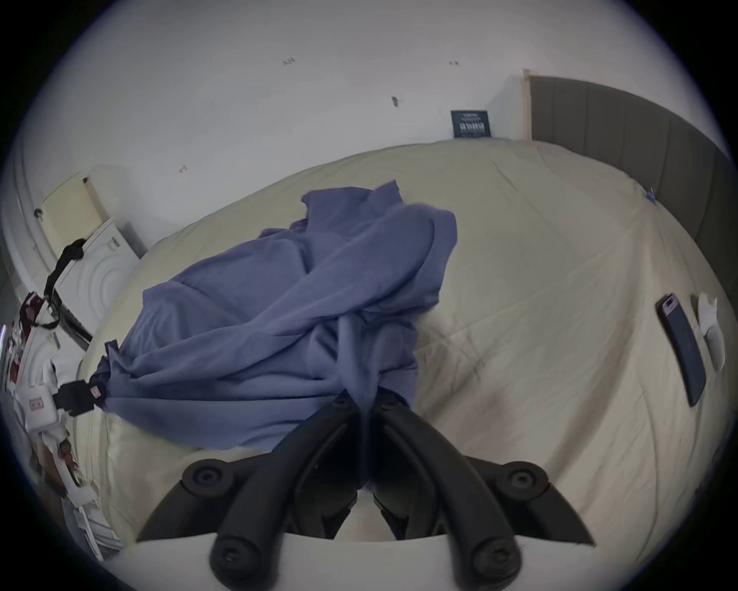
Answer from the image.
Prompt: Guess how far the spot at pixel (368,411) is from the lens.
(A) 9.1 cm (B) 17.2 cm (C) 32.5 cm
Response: A

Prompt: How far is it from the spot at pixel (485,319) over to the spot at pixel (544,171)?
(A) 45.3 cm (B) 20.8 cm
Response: A

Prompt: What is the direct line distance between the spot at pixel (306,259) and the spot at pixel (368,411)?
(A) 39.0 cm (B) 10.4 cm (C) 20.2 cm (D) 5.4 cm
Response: C

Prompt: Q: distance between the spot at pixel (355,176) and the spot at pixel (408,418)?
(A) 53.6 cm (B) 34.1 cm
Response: A

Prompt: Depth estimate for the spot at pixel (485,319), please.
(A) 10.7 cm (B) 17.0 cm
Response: B

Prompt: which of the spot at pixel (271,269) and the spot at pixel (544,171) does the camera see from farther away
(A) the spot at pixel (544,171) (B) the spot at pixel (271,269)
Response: A

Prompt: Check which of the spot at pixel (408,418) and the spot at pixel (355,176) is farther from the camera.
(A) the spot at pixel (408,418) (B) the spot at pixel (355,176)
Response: B

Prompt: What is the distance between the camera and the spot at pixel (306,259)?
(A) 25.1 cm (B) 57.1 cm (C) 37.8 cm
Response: A

